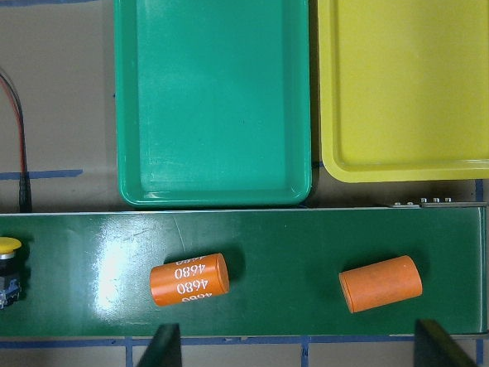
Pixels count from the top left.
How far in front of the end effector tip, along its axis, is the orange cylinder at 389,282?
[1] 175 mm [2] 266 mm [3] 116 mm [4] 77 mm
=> [2] 266 mm
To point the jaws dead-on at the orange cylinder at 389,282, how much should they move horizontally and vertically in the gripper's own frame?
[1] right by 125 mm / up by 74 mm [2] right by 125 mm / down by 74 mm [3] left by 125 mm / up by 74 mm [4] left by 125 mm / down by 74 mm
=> [2] right by 125 mm / down by 74 mm
